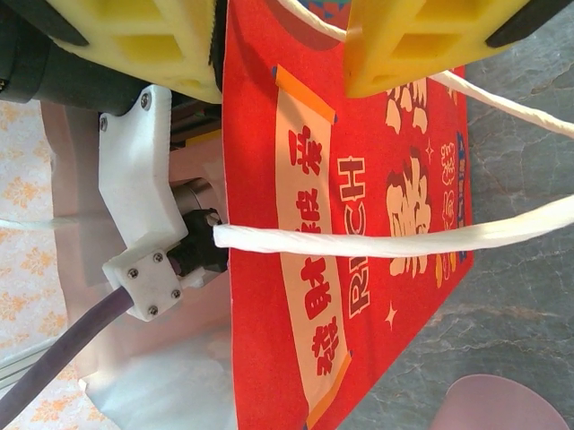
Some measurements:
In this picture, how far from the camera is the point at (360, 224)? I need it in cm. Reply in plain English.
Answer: Looking through the camera, the point at (360, 224) is about 13.3 cm away.
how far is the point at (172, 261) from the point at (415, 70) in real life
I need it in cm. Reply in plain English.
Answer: The point at (415, 70) and the point at (172, 261) are 10.1 cm apart.
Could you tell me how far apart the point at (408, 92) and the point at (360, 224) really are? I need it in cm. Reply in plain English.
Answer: The straight-line distance between the point at (408, 92) and the point at (360, 224) is 8.5 cm.
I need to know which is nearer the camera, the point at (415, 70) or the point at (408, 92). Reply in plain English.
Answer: Out of the point at (415, 70) and the point at (408, 92), closest to the camera is the point at (415, 70).
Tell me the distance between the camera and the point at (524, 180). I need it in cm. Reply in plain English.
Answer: From where the picture was taken, the point at (524, 180) is about 27.7 cm away.
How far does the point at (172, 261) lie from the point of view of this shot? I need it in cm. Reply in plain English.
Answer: In camera coordinates, the point at (172, 261) has a depth of 12.9 cm.
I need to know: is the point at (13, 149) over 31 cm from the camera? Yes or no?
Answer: yes
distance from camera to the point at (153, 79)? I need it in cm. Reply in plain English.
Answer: From where the picture was taken, the point at (153, 79) is about 7.5 cm away.
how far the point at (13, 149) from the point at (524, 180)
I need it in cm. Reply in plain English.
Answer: The actual distance between the point at (13, 149) and the point at (524, 180) is close to 78.0 cm.
